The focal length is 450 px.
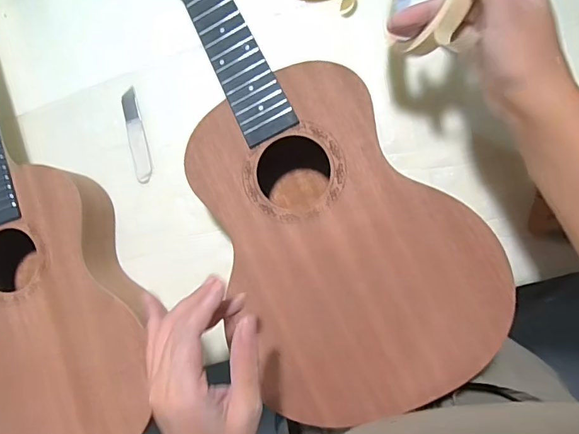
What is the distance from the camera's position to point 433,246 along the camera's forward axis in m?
0.37

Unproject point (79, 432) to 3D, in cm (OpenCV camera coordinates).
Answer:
(-19.3, 19.7, 38.9)

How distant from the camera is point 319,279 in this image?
38.2 cm

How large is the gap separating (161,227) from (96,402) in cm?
17.9

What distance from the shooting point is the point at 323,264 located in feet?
1.25

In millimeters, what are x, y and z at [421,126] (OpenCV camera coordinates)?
(126, -88, 454)

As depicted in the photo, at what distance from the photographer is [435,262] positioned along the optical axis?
14.66 inches

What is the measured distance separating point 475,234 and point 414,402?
0.461ft

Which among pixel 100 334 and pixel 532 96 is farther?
pixel 100 334

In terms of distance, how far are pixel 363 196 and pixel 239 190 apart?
106 millimetres

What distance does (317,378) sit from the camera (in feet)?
1.23

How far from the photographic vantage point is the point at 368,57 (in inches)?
17.94

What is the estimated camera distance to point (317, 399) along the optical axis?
37.2cm

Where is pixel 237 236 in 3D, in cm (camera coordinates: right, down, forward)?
(-4.7, 1.7, 39.0)

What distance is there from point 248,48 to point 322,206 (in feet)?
0.51

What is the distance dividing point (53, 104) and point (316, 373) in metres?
0.40

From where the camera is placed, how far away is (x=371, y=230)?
1.245ft

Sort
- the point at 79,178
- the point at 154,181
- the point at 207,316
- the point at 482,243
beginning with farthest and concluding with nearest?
the point at 154,181 → the point at 79,178 → the point at 482,243 → the point at 207,316

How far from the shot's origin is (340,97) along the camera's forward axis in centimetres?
38.8

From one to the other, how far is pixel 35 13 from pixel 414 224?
46.9cm

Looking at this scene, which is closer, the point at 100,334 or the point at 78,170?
the point at 100,334

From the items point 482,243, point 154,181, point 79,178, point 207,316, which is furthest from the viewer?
point 154,181

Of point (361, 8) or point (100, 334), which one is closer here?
point (100, 334)
